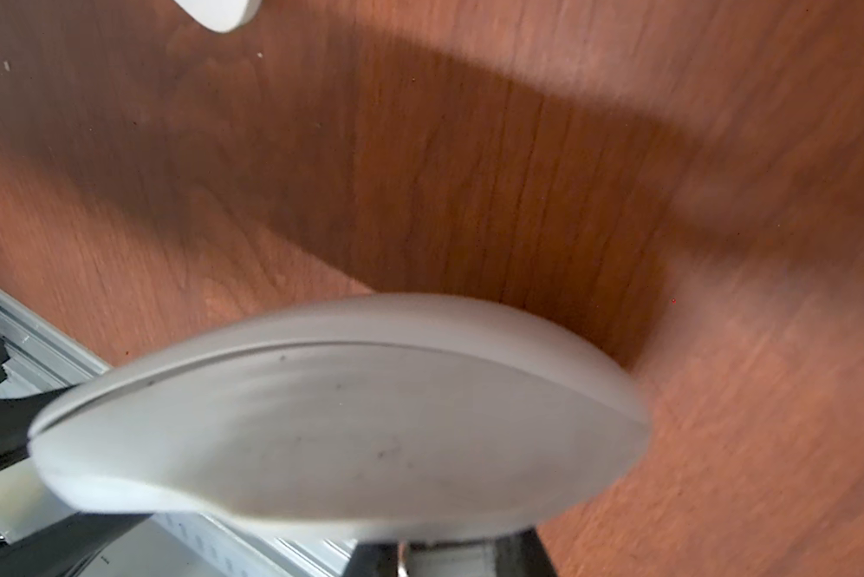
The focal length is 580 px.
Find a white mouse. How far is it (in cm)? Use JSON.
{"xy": [392, 414], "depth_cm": 8.7}
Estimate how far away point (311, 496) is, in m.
0.081
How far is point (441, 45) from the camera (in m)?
0.112
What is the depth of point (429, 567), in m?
0.086
